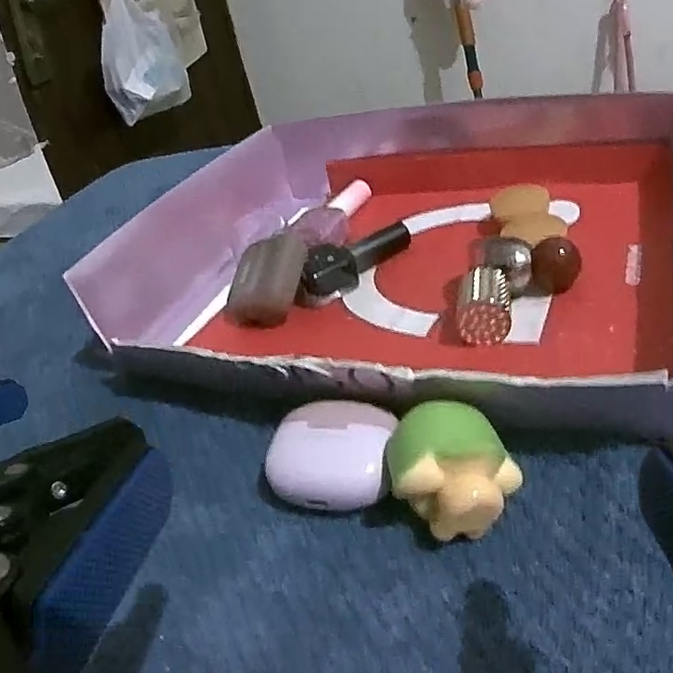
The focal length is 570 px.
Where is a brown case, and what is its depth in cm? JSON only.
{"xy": [268, 277], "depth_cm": 30.0}
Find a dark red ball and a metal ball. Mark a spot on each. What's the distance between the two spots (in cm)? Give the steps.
Dark red ball: at (560, 263), depth ≈ 27.4 cm
Metal ball: at (509, 263), depth ≈ 27.8 cm
Offset across the image ≈ 2.5 cm
Depth offset = 27.8 - 27.4 = 0.4 cm
Straight-line distance = √(offset across the image² + depth offset²) = √(2.5² + 0.4²) = 2.5 cm
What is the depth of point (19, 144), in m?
0.80
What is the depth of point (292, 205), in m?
0.46
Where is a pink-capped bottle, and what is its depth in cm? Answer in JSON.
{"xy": [337, 212], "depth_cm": 37.9}
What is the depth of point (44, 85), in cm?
88.8
